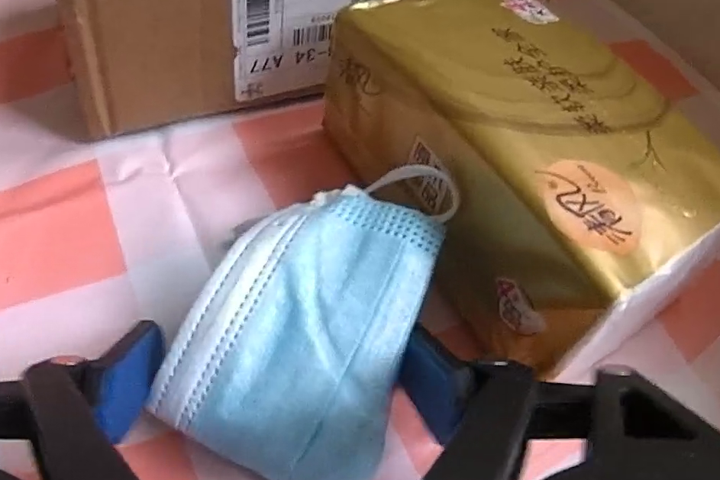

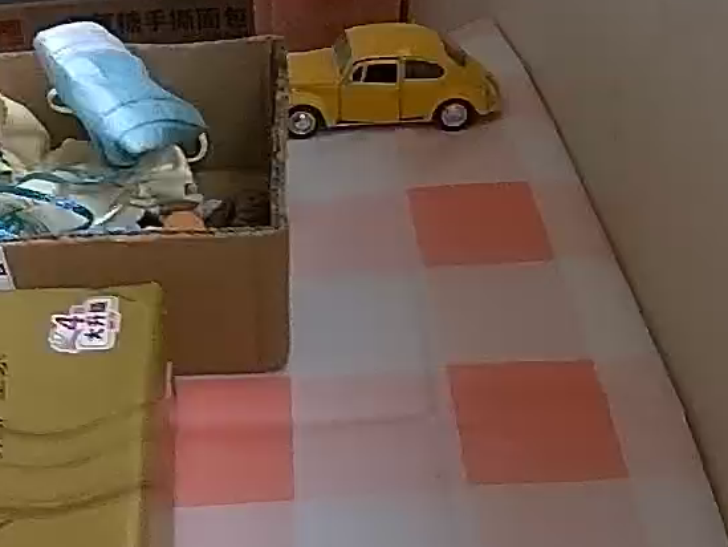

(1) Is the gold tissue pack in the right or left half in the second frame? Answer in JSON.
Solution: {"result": "left"}
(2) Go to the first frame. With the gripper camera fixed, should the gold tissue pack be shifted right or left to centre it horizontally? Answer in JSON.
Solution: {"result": "left"}
